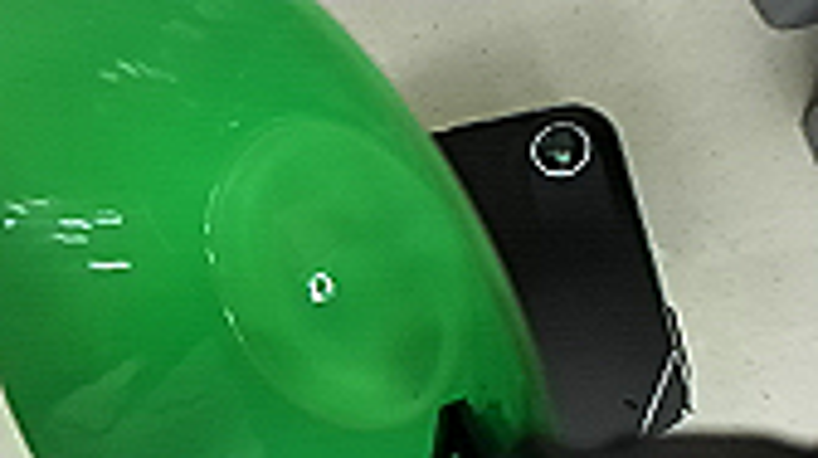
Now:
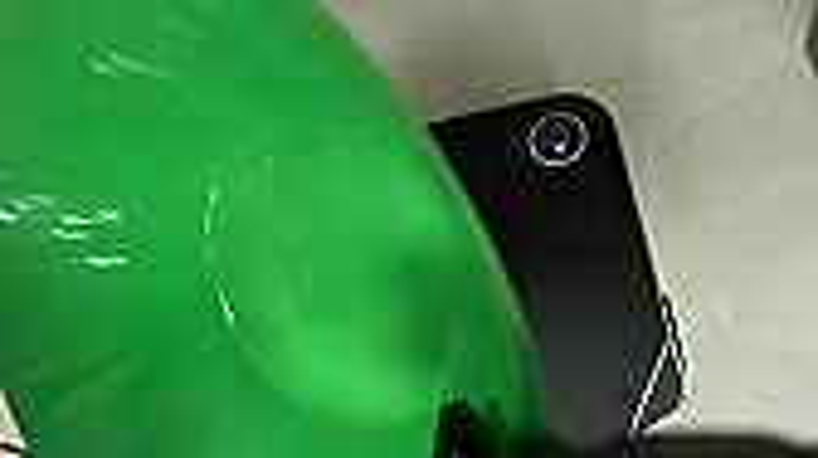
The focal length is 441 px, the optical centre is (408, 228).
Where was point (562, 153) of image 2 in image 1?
[567, 163]
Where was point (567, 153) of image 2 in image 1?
[572, 163]
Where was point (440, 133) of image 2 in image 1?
[445, 143]
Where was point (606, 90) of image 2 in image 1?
[607, 100]
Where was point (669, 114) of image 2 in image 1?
[672, 127]
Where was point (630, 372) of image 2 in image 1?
[635, 386]
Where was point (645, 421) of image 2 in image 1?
[652, 432]
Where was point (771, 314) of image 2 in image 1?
[775, 328]
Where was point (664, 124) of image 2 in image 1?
[667, 137]
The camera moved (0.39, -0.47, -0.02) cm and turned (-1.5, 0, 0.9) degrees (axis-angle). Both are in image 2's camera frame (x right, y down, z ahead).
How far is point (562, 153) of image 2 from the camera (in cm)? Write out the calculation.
Same point in image 1: (567, 163)
Lens distortion: small
With the camera's turn undone = (567, 163) rotated by (1.5, 0, -0.9) degrees = (567, 149)
Shift in x = 567 - 562 = 5 px, too small to triangulate
Estimated depth ≈ 42.0 cm
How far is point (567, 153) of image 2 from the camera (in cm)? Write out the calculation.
Same point in image 1: (572, 163)
Lens distortion: small
With the camera's turn undone = (572, 163) rotated by (1.5, 0, -0.9) degrees = (572, 149)
Shift in x = 572 - 567 = 5 px, too small to triangulate
Estimated depth ≈ 41.9 cm
